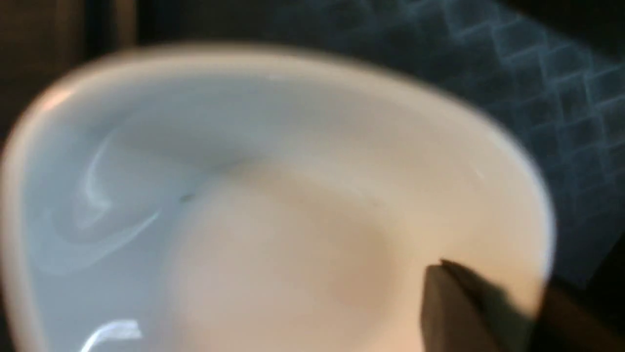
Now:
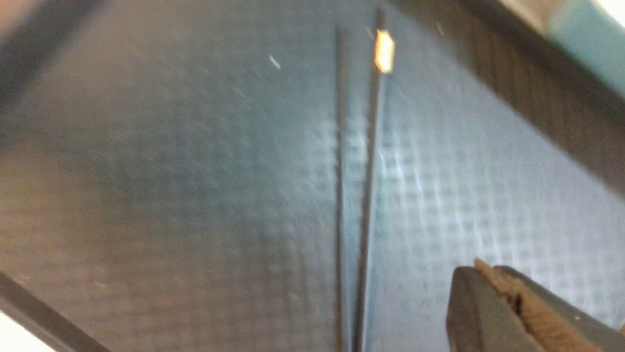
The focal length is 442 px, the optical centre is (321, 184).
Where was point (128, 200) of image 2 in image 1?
out of view
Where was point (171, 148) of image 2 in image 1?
out of view
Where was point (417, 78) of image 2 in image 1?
out of view
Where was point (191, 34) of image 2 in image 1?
out of view
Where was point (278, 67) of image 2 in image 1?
out of view
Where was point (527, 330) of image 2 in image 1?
on the gripper
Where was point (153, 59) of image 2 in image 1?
out of view
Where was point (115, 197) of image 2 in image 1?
out of view
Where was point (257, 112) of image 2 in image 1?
out of view
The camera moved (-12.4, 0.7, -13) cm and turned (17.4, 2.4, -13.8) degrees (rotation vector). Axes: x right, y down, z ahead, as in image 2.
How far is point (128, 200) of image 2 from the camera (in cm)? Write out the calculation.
Match in image 1: out of view, so can't triangulate
Depth ≈ 24.9 cm
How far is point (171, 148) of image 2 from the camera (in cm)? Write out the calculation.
Match in image 1: out of view, so can't triangulate
Depth ≈ 25.5 cm
